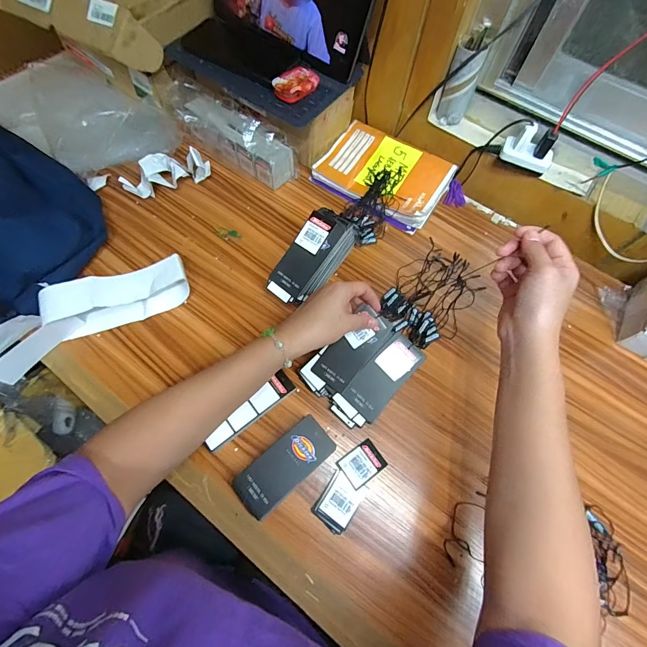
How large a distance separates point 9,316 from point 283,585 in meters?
0.448

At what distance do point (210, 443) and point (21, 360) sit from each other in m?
0.251

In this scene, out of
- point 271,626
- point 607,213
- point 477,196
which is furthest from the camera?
point 477,196

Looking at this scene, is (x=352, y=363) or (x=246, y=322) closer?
(x=352, y=363)

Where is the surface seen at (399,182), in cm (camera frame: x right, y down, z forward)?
(12.7, -23.6, 57.4)

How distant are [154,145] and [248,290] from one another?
328 mm

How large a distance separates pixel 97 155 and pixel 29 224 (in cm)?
18.1

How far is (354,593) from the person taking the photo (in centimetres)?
35.4

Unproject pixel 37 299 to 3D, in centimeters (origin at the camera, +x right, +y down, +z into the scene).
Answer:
(-35.8, -3.0, 43.0)

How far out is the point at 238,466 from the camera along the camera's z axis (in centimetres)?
39.5

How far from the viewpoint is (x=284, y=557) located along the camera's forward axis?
1.197 feet

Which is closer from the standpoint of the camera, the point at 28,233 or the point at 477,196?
the point at 28,233

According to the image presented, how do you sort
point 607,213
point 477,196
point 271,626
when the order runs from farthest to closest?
point 477,196, point 607,213, point 271,626

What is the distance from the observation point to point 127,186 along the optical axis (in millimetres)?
540

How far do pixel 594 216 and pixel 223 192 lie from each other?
570mm

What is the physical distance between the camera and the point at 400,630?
1.130 feet

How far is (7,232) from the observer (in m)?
0.408

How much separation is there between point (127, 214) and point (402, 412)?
50.2 centimetres

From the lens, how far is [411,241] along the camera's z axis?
21.44 inches

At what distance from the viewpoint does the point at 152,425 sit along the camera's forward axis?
30.8 cm

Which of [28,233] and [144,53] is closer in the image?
[28,233]

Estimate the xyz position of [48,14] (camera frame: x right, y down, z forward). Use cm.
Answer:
(-41.9, -46.9, 52.2)

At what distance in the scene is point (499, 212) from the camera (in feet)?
1.937
